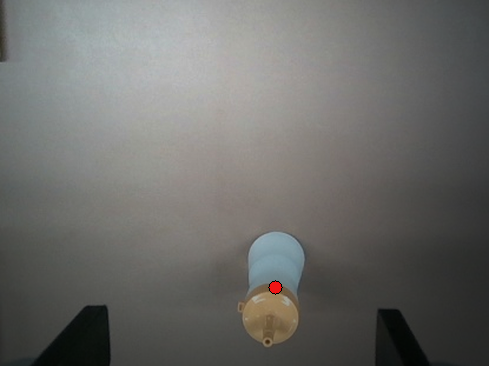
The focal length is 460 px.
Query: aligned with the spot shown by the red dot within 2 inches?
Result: Nope
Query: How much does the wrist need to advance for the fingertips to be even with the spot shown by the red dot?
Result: Approximately 10.3 inches
